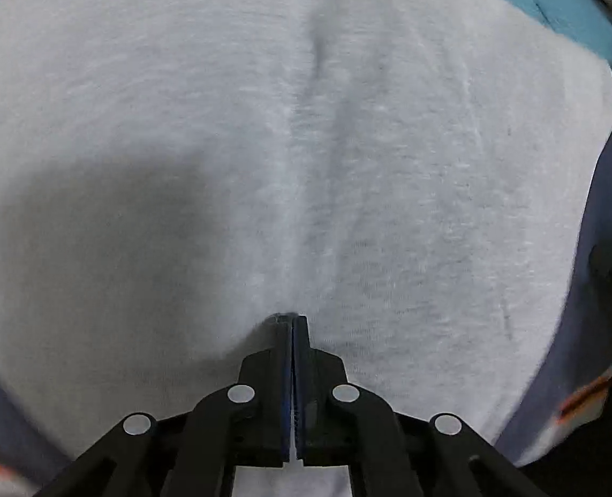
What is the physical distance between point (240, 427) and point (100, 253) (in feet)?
0.257

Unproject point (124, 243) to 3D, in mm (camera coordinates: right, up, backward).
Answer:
(-63, 2, -102)

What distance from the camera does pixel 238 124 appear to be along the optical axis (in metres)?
0.108

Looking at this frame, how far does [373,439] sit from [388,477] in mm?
11

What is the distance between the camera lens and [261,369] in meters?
0.089

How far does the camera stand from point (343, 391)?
7.7cm

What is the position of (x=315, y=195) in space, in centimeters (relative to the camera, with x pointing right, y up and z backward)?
(0.3, 1.9, -11.5)

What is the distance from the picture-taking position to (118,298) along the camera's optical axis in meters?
0.102

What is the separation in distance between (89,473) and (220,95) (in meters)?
0.121

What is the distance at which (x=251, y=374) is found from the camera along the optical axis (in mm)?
87

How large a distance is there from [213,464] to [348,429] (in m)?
0.033

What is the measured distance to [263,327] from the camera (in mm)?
111

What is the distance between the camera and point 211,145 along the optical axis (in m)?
0.107

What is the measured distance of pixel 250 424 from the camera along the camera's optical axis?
0.069 metres

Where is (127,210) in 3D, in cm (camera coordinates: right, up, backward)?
(-6.2, 1.4, -10.2)

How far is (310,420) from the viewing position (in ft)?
0.234

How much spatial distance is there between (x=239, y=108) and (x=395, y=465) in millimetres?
115
